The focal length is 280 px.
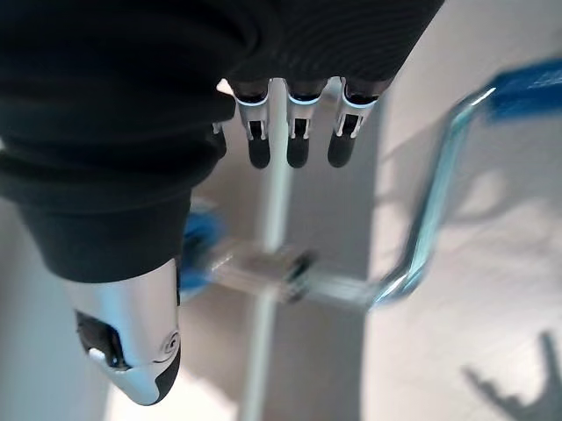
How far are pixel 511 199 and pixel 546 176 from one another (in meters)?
0.049

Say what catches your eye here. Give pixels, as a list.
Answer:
- blue grip (524, 90)

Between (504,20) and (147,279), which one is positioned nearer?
(147,279)

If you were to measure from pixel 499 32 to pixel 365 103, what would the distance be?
524 millimetres

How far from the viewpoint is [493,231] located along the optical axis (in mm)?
416

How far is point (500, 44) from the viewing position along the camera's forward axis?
0.438 m

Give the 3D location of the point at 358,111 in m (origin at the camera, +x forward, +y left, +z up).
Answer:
(0.135, -0.044, 0.054)

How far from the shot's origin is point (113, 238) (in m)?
0.065

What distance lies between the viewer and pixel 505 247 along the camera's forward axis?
0.404 meters

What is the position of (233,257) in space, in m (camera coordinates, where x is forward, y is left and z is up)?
(0.199, 0.025, -0.024)

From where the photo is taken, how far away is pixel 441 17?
1.658 ft

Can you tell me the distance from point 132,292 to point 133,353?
1.85 inches

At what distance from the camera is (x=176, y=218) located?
71 mm

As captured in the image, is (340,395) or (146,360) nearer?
(146,360)

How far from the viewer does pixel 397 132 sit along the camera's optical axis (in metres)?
0.534

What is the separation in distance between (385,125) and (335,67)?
0.536m

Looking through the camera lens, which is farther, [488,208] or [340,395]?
[340,395]

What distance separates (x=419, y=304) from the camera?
470mm
